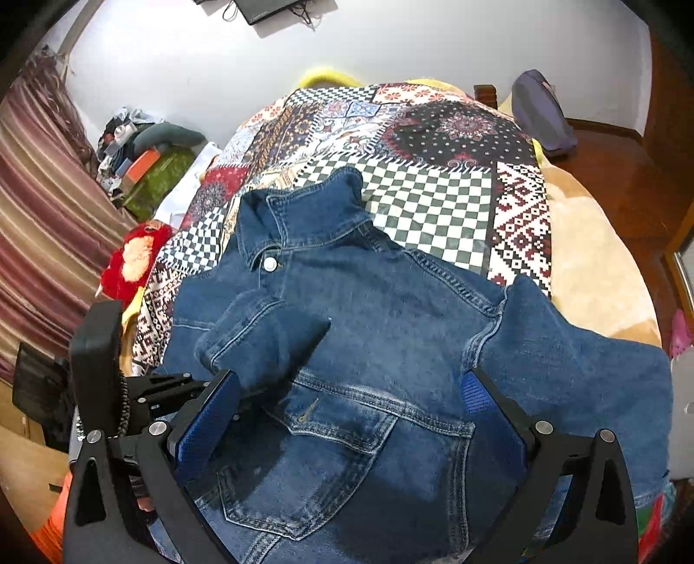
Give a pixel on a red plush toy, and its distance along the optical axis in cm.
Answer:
(134, 260), 56.8 cm

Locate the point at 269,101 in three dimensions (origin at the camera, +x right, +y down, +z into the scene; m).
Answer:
(-0.452, -1.070, 1.178)

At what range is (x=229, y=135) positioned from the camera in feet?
4.492

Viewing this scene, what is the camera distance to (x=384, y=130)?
1.257 ft

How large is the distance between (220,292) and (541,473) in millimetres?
401

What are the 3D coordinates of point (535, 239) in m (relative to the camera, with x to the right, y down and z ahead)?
(0.190, -0.053, 0.221)

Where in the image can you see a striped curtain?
(39, 216)

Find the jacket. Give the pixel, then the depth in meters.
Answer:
(390, 313), 0.251 meters

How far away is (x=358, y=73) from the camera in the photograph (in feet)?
3.361

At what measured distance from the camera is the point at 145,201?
4.031 feet

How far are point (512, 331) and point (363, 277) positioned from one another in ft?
0.509

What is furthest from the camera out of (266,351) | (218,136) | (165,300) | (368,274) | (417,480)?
(218,136)

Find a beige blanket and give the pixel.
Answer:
[585, 260]

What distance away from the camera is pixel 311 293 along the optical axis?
0.289 meters

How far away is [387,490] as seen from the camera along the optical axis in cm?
14.8

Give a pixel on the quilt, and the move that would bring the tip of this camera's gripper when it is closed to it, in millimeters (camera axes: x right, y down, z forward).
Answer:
(433, 203), offset (101, -142, 170)

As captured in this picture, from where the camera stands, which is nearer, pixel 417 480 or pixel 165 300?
pixel 417 480

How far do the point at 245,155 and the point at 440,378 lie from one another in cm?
64.9

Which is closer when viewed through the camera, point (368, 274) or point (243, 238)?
point (368, 274)

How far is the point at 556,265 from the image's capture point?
20.0 centimetres

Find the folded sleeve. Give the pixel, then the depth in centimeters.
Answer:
(264, 342), 24.0 centimeters

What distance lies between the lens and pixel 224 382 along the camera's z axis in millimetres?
94

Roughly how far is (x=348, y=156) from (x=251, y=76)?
1.283 meters
